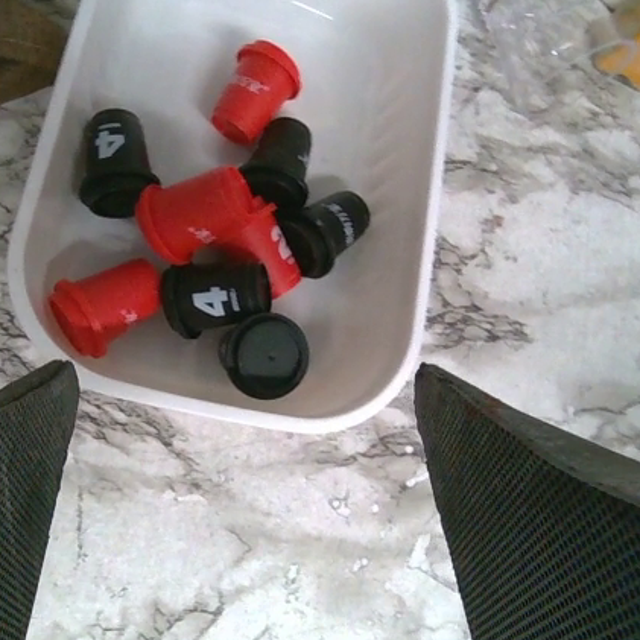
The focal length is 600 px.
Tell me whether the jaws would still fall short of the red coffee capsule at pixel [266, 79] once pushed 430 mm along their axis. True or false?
False.
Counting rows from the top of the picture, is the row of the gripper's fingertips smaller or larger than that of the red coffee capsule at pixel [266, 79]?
Larger.
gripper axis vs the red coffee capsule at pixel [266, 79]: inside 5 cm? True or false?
True.
